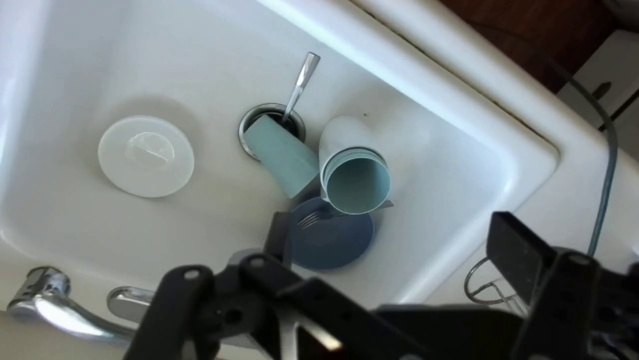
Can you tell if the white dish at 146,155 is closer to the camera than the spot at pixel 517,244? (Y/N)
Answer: N
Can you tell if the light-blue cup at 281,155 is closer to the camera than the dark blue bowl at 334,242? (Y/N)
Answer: Y
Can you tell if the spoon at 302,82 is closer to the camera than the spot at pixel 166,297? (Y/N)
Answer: N
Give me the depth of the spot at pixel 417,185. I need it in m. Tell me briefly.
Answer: The z-distance from the camera to the spot at pixel 417,185 is 0.660 meters.
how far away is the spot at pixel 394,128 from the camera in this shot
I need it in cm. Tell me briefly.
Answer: The spot at pixel 394,128 lies at roughly 64.0 centimeters from the camera.
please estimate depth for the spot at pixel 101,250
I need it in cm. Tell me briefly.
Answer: From the lens, the spot at pixel 101,250 is about 51.7 centimeters away.
